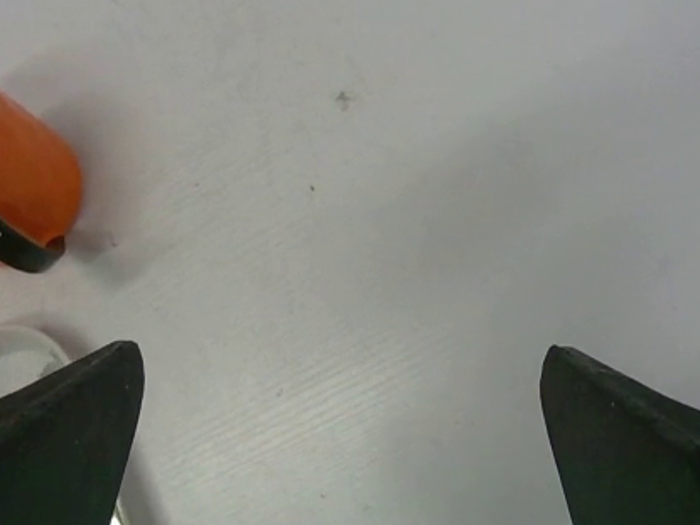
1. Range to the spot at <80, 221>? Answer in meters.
0.357
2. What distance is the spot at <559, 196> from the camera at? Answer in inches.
12.3
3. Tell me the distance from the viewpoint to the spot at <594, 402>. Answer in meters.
0.118
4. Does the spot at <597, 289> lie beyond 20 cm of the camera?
Yes
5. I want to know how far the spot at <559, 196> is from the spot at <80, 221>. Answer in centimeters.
24.8
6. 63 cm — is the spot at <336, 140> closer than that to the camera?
Yes
